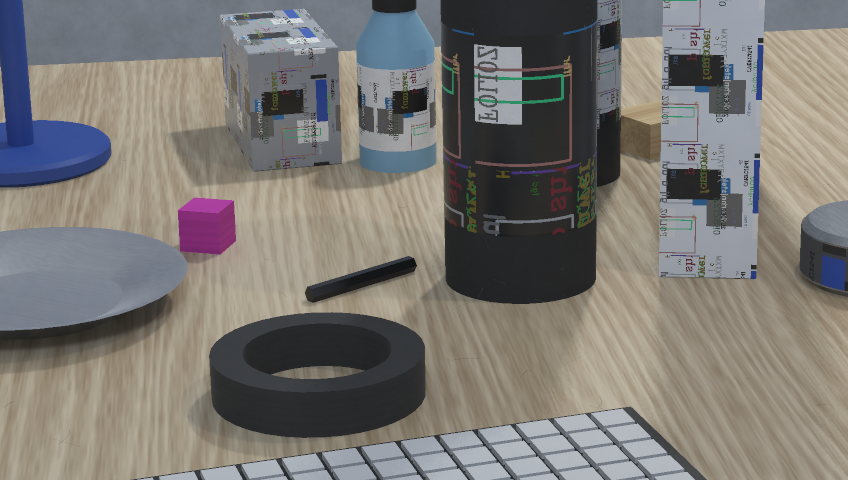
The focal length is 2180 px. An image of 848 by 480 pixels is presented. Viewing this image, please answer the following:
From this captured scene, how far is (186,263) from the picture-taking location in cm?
125.3

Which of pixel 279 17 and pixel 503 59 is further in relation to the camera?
pixel 279 17

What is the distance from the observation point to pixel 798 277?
4.151 ft

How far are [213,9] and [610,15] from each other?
247.6 cm

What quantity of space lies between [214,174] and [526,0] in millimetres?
374

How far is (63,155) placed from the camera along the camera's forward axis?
1483mm

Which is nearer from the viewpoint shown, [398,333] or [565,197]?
[398,333]

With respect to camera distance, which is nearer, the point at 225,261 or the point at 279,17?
the point at 225,261

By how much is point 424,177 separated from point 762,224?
0.783 feet

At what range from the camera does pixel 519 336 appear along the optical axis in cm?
118.5

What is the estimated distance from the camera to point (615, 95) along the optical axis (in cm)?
143.1

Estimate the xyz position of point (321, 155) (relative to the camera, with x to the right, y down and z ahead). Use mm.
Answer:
(-70, -58, 1493)

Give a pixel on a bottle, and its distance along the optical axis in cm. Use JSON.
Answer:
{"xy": [396, 90], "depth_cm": 145.8}

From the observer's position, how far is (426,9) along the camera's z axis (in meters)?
3.77

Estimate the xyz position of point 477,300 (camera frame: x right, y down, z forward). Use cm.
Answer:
(3.0, 3.4, 124.0)

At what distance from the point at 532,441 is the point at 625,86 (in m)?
0.71

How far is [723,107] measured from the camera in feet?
4.04

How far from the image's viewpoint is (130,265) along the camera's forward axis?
4.192ft
